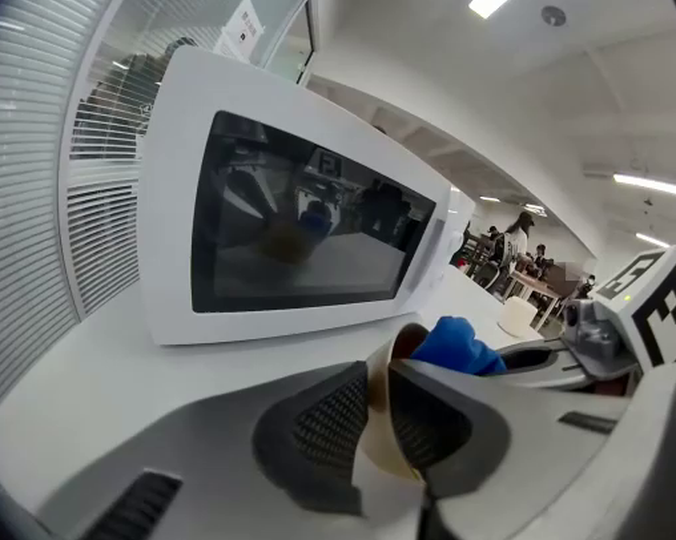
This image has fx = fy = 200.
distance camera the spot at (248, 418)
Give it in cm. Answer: about 5.6 cm
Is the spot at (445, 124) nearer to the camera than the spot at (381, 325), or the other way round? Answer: the spot at (381, 325)
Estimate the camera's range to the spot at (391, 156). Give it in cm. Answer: about 17.7 cm
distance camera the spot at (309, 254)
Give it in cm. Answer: about 19.4 cm
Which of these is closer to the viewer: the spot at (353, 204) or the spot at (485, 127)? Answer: the spot at (353, 204)
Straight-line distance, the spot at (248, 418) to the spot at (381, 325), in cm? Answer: about 29.0 cm
